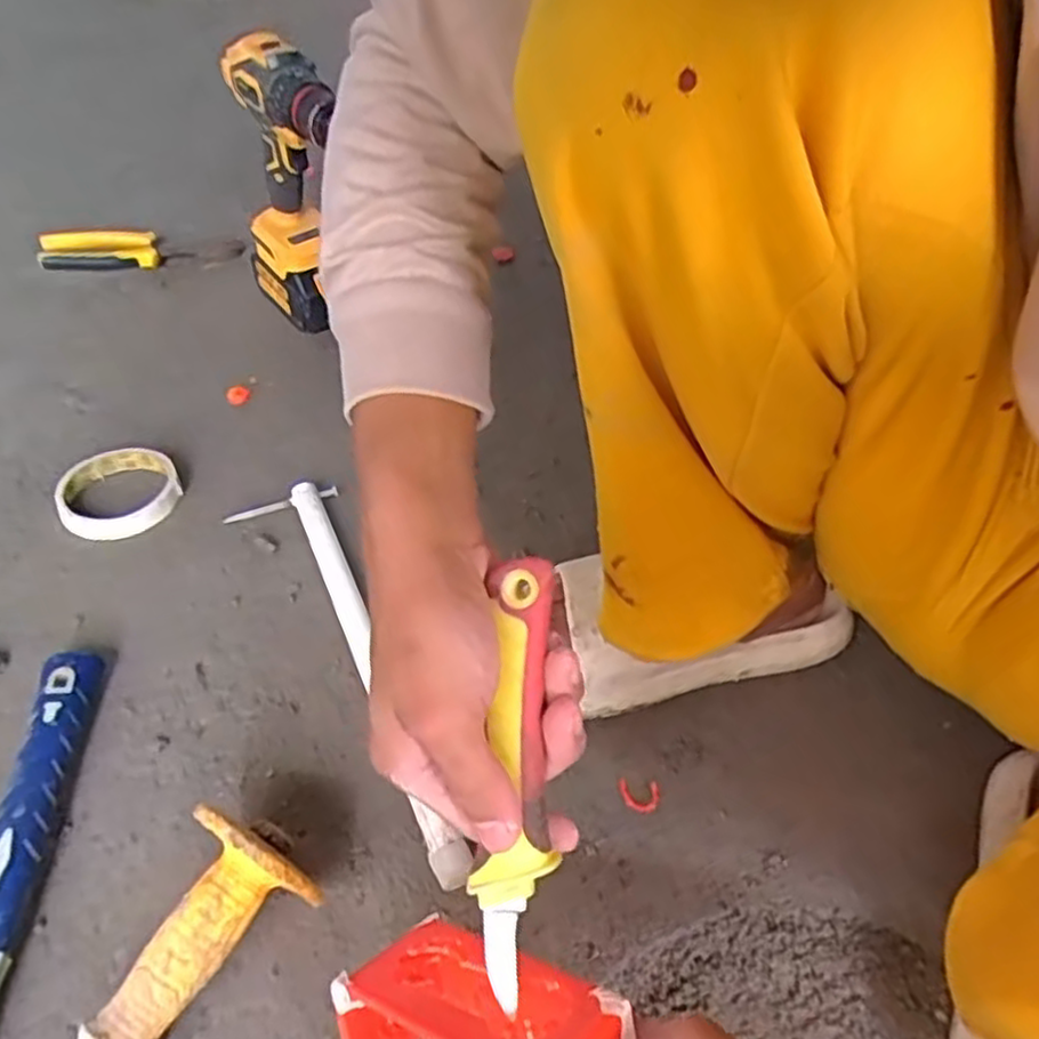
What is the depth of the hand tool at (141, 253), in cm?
88.5
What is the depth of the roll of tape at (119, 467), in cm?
64.7
